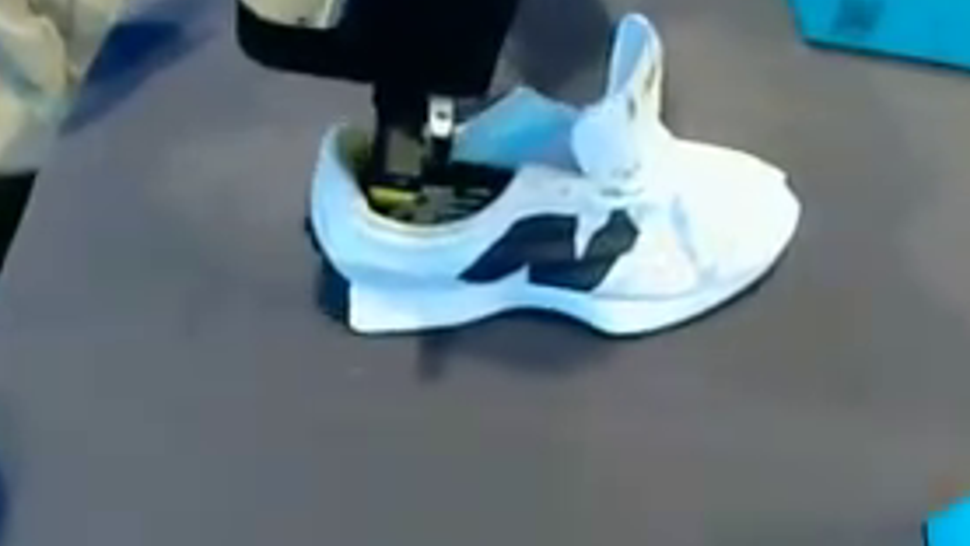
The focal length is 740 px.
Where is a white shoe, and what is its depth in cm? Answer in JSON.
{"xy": [621, 229], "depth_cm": 39.2}
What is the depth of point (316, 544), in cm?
39.6
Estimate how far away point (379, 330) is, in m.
0.448
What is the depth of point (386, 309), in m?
0.435
